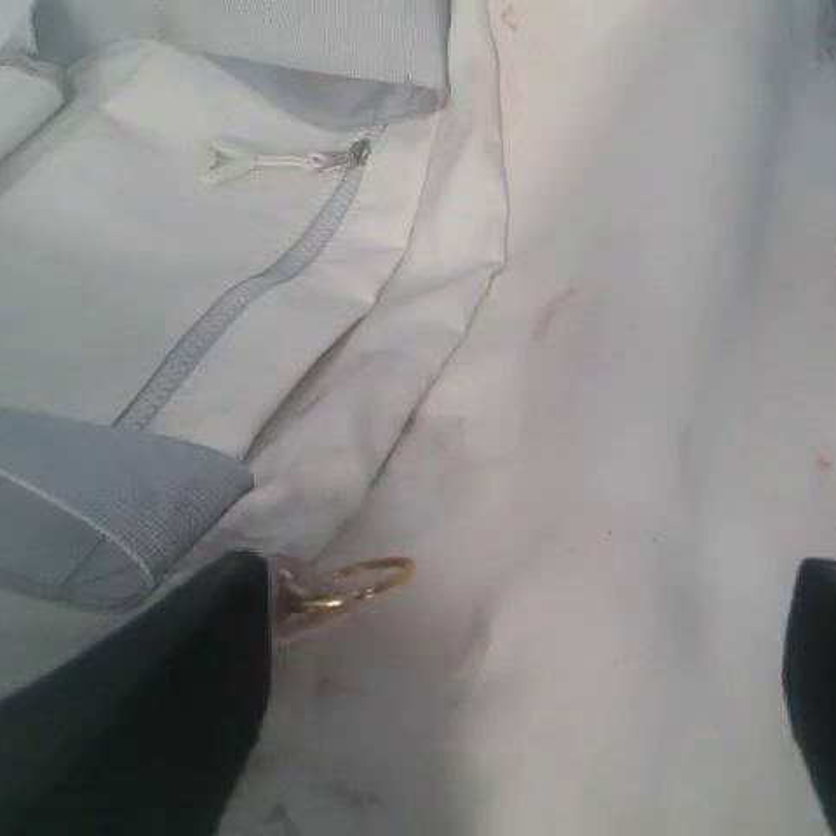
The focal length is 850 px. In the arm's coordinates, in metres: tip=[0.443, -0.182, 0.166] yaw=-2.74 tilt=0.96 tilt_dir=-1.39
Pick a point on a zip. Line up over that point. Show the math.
Zip: at (150, 404)
Where the gripper would land: (367, 771)
Offset right in the picture ≈ -0.078 m
Offset up in the picture ≈ 0.094 m
Picture right, in the arm's axes = (cos(yaw), sin(yaw)) = (cos(-2.74), sin(-2.74)) = (-0.920, -0.391)
Picture up, in the arm's axes = (-sin(yaw), cos(yaw)) = (0.391, -0.920)
Move = offset right × picture right + offset up × picture up = -0.078 × (-0.920, -0.391) + 0.094 × (0.391, -0.920) = (0.109, -0.056) m
Target = tip + move = (0.443, -0.182) + (0.109, -0.056) = (0.552, -0.238) m
Length of the move = √(0.109² + (-0.056)²) = 0.123 m
Lined up already (within 0.02 m)? 0.123 ≥ 0.02, so no
